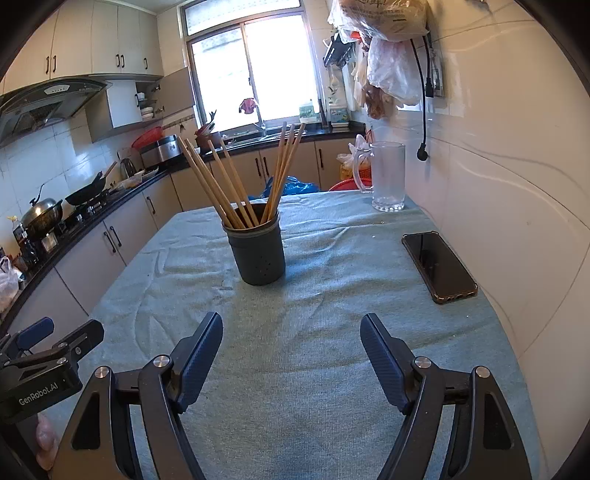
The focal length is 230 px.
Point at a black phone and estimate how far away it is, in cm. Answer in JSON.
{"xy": [447, 280], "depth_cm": 26.9}
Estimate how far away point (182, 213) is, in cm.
67.3
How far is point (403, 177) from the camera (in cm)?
43.7
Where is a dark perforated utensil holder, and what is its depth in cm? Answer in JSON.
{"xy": [257, 247], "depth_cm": 30.1}
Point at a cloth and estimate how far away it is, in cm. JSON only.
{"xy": [291, 402], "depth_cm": 18.9}
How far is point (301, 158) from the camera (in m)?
1.39
